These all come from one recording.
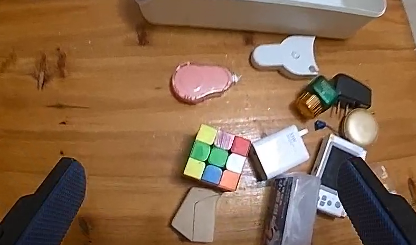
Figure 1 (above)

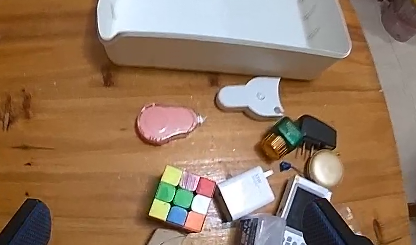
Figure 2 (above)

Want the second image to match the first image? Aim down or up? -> down
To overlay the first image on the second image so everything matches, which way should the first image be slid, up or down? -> down
